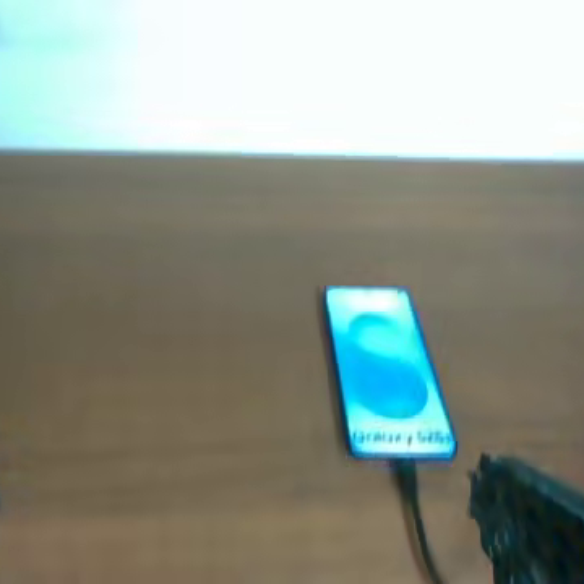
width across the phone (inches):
3.0
